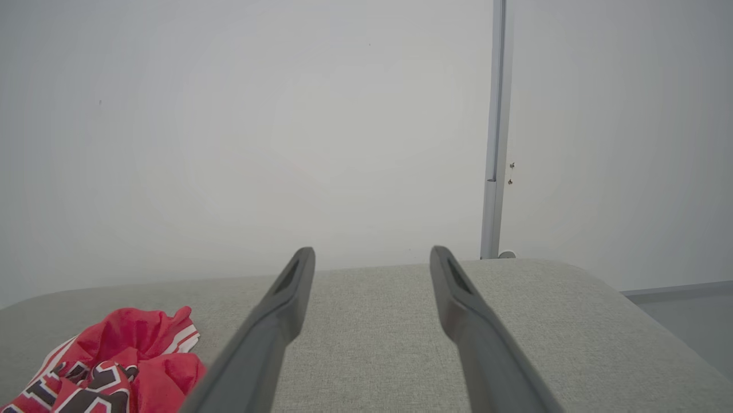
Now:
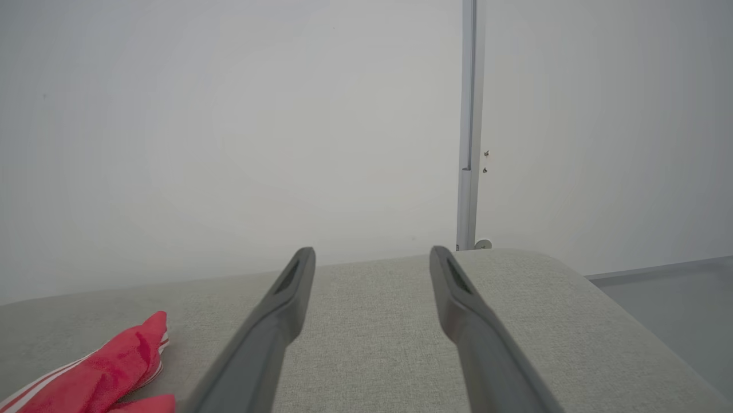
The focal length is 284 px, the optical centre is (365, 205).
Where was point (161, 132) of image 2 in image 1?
[204, 137]
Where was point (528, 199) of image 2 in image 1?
[554, 212]
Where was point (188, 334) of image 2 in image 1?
[226, 324]
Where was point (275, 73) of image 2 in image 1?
[311, 84]
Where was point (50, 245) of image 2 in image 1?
[92, 239]
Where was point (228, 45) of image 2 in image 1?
[270, 58]
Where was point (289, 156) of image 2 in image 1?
[320, 162]
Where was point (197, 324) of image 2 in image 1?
[234, 315]
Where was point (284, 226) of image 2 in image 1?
[312, 230]
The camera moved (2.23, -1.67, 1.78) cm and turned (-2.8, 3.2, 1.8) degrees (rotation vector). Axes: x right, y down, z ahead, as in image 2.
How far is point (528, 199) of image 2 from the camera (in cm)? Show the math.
In image 1: (554, 212)
Lens distortion: small
Without the rotation = (554, 212) rotated by (2.8, -3.2, -1.8) degrees = (532, 193)
Shift in y = 193 - 199 = -6 px, too small to triangulate
Estimated depth: about 67.4 cm
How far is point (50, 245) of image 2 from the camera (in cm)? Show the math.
In image 1: (92, 239)
Lens distortion: too large to triangulate
Estimated depth: about 58.9 cm
